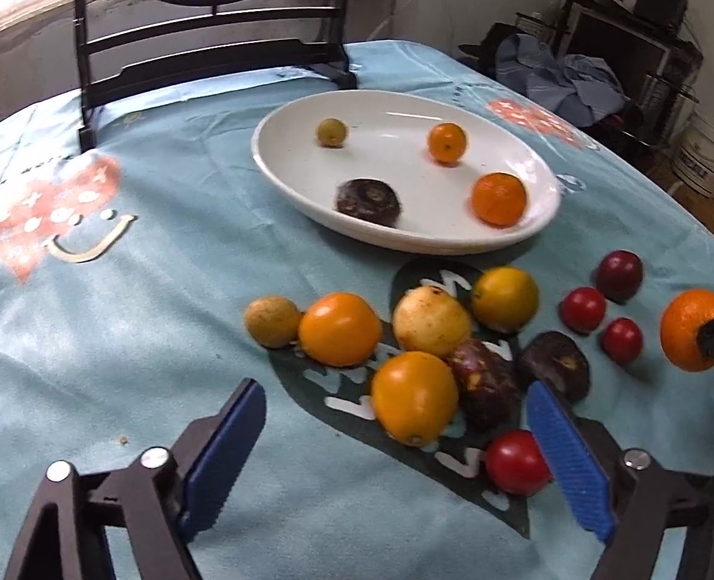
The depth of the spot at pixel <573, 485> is 7.1 cm.
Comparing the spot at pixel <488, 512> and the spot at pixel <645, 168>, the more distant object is the spot at pixel <645, 168>.
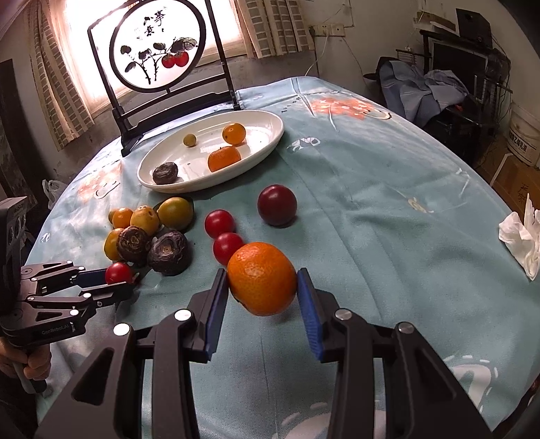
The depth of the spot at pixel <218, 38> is 39.6 cm.
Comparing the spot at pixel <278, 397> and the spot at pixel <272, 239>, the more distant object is the spot at pixel <272, 239>.
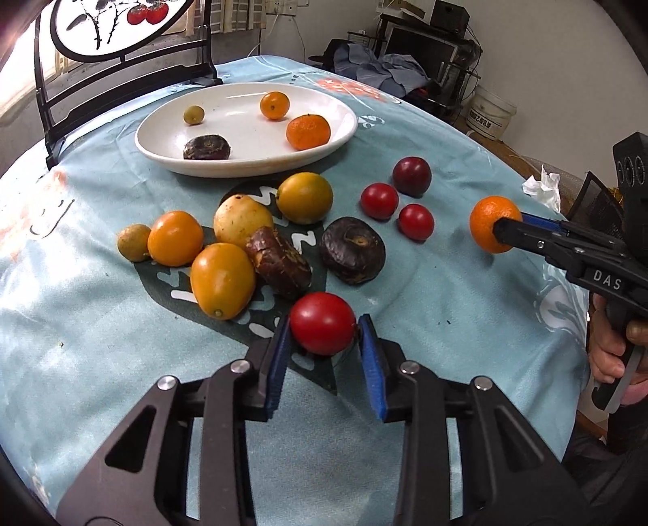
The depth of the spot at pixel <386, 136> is 28.2 cm.
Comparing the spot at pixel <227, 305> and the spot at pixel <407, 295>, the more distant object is the spot at pixel <407, 295>.
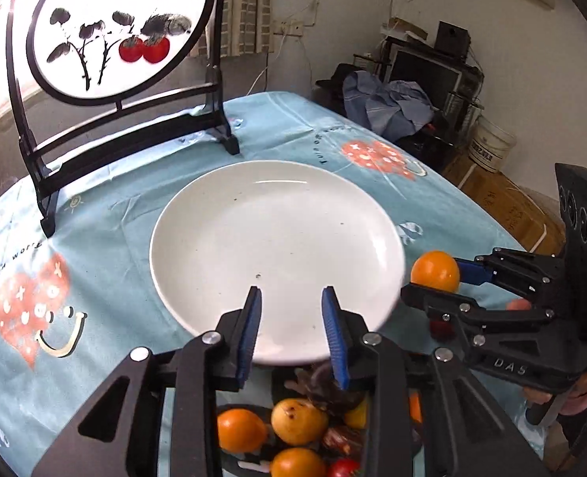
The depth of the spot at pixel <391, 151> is 44.7 cm.
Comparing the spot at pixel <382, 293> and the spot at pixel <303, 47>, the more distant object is the spot at pixel <303, 47>.
